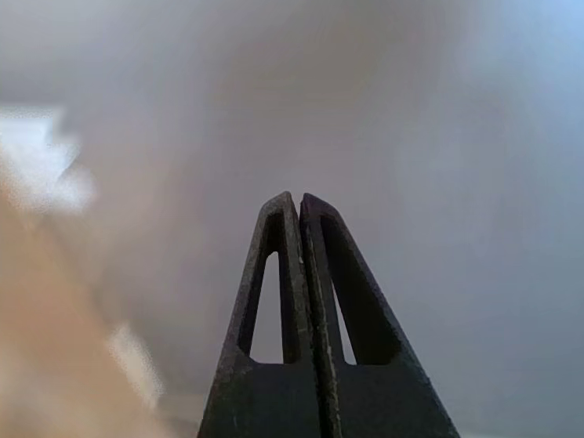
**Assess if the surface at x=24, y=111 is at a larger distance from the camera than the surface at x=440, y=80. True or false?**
true

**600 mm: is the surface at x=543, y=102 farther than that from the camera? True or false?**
false

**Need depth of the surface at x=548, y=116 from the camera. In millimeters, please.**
271

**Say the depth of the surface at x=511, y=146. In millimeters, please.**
285

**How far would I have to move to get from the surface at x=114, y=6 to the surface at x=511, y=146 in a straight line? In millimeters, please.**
225

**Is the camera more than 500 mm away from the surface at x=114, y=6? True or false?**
false

